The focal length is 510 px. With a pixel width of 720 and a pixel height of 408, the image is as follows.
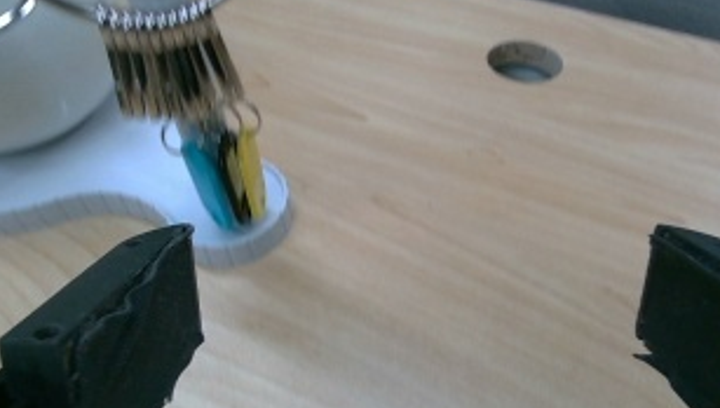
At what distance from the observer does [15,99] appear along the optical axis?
232 mm

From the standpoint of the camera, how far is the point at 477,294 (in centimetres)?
22.0

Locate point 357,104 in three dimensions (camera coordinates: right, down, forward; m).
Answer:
(-0.001, -0.061, 0.313)

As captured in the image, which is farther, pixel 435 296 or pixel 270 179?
pixel 270 179

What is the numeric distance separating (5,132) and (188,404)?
156 millimetres

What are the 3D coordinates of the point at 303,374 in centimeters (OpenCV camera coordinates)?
(-2.2, 6.7, 20.0)

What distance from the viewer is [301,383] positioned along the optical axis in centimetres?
19.7

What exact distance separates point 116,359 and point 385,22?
35.3 centimetres

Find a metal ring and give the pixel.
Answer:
(158,17)

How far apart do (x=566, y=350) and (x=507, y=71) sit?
7.92 inches

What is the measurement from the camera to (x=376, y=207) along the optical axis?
25.5 centimetres

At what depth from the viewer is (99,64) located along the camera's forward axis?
258mm

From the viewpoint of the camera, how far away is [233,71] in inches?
7.09

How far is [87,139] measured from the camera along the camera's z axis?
0.28 metres

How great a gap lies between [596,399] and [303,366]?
0.370 feet

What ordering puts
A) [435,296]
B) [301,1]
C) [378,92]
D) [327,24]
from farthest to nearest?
1. [301,1]
2. [327,24]
3. [378,92]
4. [435,296]

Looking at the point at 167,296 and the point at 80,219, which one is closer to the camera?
the point at 167,296

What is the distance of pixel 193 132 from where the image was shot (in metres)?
0.20
